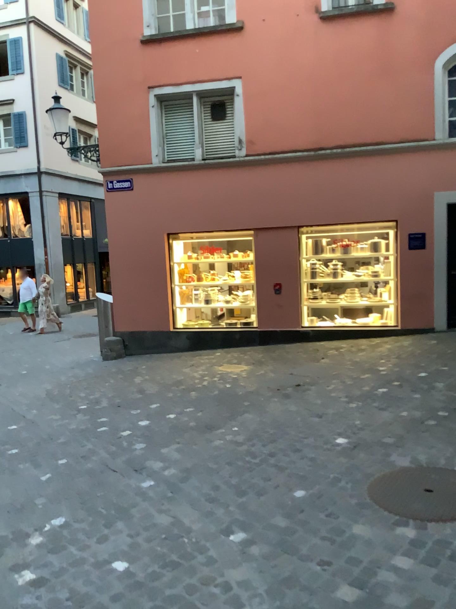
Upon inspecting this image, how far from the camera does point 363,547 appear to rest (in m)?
2.53

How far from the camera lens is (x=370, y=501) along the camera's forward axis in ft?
9.80

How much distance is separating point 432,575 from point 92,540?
1.76 meters

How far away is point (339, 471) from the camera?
136 inches

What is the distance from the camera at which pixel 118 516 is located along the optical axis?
309cm

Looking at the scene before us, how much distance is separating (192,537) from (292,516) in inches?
22.9

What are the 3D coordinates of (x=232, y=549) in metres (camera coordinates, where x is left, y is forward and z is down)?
(-0.03, 2.61, 1.30)

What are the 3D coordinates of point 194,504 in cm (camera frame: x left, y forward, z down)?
(20, 316, 129)

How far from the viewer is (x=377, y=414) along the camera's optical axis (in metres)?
4.53

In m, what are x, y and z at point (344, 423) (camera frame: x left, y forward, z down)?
(-1.02, 4.39, 1.09)

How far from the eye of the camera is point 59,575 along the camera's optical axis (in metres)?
2.49

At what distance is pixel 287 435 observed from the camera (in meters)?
4.25

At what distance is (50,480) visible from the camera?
3.79m

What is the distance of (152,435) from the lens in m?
4.68
